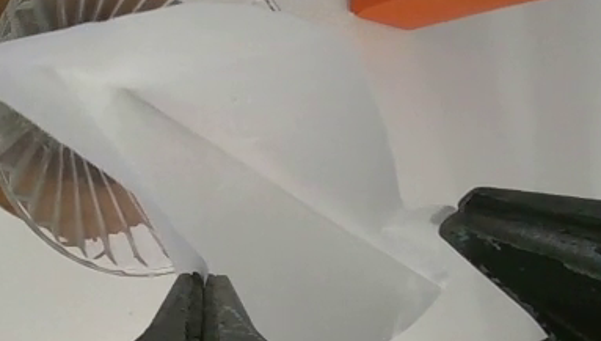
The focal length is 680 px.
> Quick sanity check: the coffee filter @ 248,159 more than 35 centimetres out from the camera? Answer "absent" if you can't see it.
No
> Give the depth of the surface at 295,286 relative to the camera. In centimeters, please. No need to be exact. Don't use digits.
Seventeen centimetres
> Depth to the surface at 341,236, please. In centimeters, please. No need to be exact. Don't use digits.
Seventeen centimetres
